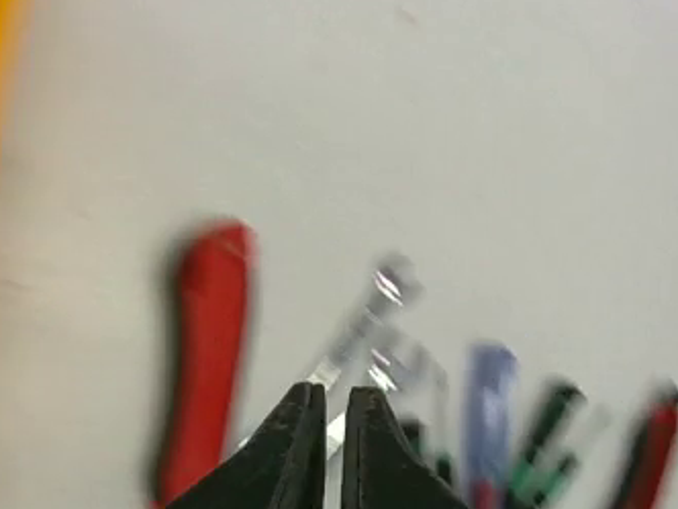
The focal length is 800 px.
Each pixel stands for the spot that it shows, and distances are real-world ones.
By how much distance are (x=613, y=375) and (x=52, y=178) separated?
14.77 inches

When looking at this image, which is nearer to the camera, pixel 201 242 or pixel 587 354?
pixel 201 242

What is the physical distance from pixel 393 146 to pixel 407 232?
0.05m

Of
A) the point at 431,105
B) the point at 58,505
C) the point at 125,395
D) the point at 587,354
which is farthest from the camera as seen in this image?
the point at 587,354

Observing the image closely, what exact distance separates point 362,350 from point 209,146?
133mm

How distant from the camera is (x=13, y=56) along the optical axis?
14.03 inches

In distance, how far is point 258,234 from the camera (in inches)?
16.01

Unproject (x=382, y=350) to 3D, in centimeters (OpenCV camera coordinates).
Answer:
(2.4, 5.3, 43.5)

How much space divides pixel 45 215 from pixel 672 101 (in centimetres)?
46.6

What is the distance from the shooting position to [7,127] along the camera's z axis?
1.150 ft

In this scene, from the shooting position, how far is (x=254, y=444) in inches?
4.32

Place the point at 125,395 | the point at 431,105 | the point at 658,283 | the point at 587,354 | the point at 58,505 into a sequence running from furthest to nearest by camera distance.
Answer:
the point at 658,283
the point at 587,354
the point at 431,105
the point at 125,395
the point at 58,505

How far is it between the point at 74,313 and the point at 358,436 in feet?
0.88

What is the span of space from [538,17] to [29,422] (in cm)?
40.0

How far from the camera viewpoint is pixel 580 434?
50.9 centimetres

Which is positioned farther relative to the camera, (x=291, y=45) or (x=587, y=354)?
(x=587, y=354)

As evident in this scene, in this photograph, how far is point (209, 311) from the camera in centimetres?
36.4

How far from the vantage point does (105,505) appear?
34.9 centimetres

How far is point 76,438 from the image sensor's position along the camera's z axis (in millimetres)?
347

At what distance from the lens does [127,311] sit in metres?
0.37

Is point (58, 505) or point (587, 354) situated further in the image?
point (587, 354)

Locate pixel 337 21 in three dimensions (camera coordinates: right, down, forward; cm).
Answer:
(0.0, -12.7, 44.9)

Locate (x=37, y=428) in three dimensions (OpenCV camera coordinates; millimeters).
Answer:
(-129, 74, 340)
